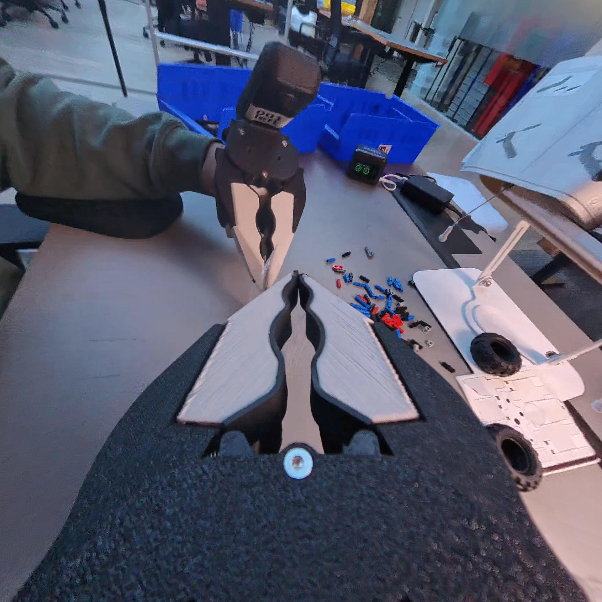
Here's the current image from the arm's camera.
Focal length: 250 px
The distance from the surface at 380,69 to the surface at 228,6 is 3602 mm.
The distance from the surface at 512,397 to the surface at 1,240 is 703 mm.
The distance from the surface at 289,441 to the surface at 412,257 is 357 mm.
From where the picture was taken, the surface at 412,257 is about 438 mm away.
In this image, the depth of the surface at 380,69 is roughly 4522 mm.
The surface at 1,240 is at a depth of 356 mm.
